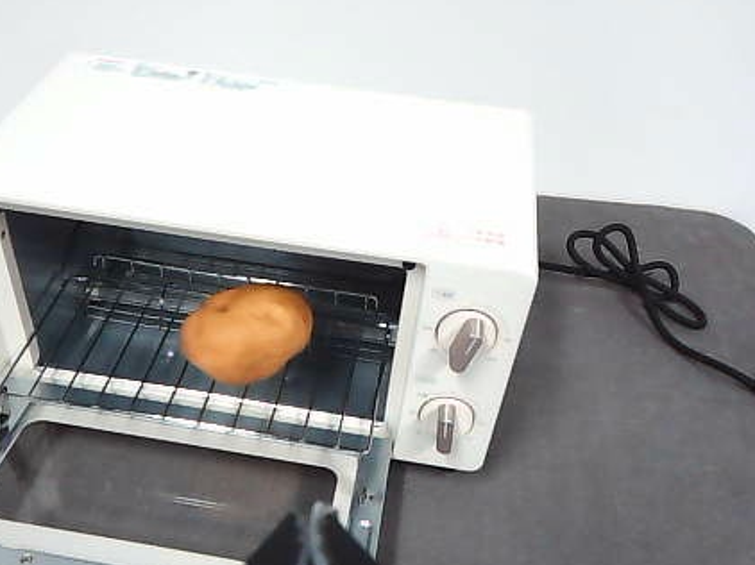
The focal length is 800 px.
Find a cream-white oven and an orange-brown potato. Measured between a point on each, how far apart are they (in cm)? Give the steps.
Cream-white oven: at (267, 145), depth ≈ 53.5 cm
Orange-brown potato: at (246, 333), depth ≈ 51.4 cm
Difference across the image ≈ 12.7 cm
Depth difference = 53.5 − 51.4 = 2.1 cm
Distance = √(difference across the image² + depth difference²) = √(12.7² + 2.1²) = 12.9 cm
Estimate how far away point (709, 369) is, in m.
0.713
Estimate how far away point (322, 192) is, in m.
0.499
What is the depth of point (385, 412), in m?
0.562
